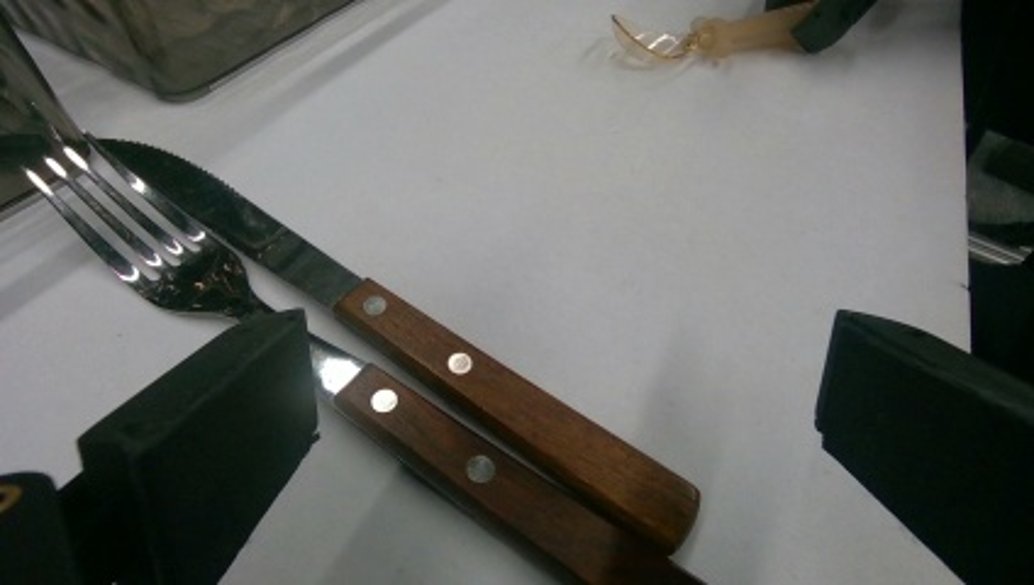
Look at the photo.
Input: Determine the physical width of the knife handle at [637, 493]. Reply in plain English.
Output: Edge to edge, the knife handle at [637, 493] spans 1.4 cm.
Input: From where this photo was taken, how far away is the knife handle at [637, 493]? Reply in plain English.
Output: In this image, the depth of the knife handle at [637, 493] is roughly 11.1 cm.
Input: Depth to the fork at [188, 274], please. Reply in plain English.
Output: The camera is separated from the fork at [188, 274] by 14.2 cm.
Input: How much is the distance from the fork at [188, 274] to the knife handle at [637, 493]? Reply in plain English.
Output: Between the fork at [188, 274] and the knife handle at [637, 493], the distance is 12.7 cm.
